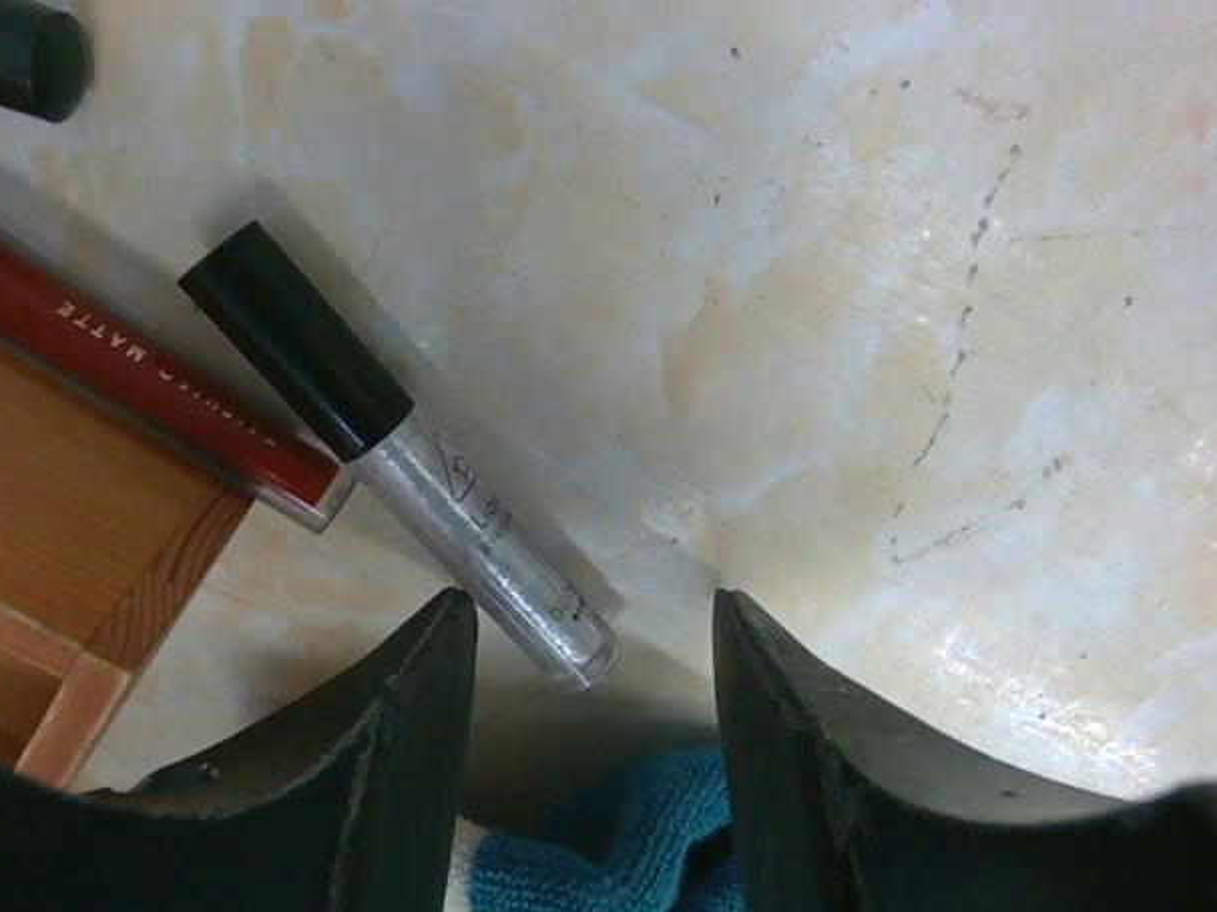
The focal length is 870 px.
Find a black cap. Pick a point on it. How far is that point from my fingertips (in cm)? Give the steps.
Where the fingertips would meet: at (590, 595), depth ≈ 14.9 cm
Black cap: at (248, 286), depth ≈ 11.8 cm
Forward = object depth − fingertip depth = 11.8 − 14.9 = -3.1 cm
Right of the fingertips ≈ -4.7 cm
Down from the fingertips ≈ -4.6 cm
Straight-line distance = √(forward² + right² + down²) = √((-3.1)² + (-4.7)² + (-4.6)²) = 7.3 cm
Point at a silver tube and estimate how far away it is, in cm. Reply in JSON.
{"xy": [414, 471], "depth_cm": 13.3}
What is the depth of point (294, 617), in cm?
16.2
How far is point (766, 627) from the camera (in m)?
0.12
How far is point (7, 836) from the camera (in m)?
0.03
